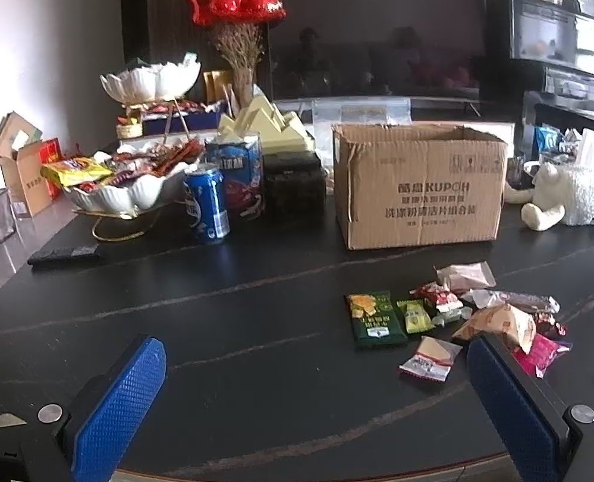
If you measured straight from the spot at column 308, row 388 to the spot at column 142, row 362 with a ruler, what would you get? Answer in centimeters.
23.3 cm
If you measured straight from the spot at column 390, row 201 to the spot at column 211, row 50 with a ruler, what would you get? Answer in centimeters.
167.5 cm
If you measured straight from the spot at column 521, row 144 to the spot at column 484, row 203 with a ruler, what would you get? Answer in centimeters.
148.2 cm
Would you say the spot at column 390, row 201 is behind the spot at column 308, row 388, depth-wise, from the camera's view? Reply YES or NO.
YES
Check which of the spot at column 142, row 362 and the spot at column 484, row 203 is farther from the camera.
The spot at column 484, row 203 is the farther one.
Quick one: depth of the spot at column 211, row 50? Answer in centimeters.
It's about 171.5 cm away.
